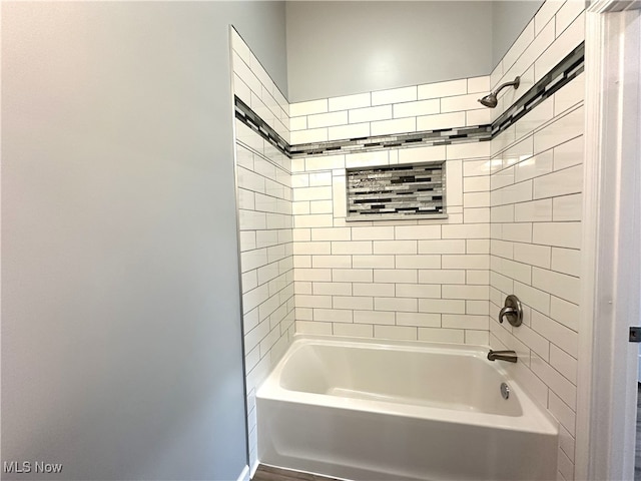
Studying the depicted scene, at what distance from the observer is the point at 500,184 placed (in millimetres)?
1499

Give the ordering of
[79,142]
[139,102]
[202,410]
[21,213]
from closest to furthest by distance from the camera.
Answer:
1. [21,213]
2. [79,142]
3. [139,102]
4. [202,410]

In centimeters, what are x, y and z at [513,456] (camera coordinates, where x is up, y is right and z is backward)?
(-96, 86, -111)

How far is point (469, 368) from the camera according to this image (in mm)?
1706

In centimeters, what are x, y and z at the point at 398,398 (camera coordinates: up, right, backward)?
(-115, 57, -181)

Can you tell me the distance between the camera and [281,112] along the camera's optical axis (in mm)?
1770

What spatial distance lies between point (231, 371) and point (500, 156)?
191cm

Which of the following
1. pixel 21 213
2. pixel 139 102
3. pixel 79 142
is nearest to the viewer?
pixel 21 213

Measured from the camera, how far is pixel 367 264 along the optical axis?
185cm

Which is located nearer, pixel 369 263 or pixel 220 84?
pixel 220 84

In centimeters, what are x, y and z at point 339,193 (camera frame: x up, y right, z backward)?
(35, 14, -186)

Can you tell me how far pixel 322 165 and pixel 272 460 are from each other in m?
1.87

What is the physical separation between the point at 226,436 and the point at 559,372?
147 centimetres

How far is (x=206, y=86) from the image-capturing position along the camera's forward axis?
3.36ft

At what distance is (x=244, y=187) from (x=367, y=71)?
1.27m

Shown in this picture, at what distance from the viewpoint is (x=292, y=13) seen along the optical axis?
6.06ft

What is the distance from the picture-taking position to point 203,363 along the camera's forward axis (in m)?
0.98

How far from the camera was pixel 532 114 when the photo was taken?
1183 mm

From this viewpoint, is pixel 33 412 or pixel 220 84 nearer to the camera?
pixel 33 412

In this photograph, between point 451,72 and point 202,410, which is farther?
point 451,72

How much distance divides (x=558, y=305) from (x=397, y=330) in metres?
0.99

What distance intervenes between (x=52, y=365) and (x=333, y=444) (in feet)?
4.17

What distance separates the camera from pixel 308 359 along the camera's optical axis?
1871mm
